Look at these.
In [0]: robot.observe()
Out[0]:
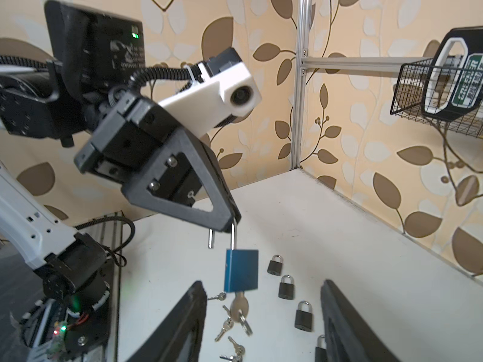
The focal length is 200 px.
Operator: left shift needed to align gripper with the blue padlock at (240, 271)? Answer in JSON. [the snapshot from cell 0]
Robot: {"value": true}
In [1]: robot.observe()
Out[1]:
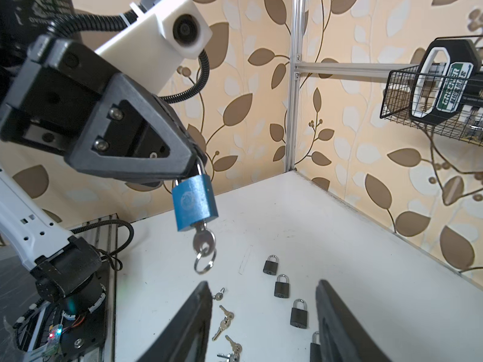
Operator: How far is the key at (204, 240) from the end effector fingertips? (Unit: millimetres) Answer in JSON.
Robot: {"value_mm": 39}
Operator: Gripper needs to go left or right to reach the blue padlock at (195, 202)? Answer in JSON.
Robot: {"value": "left"}
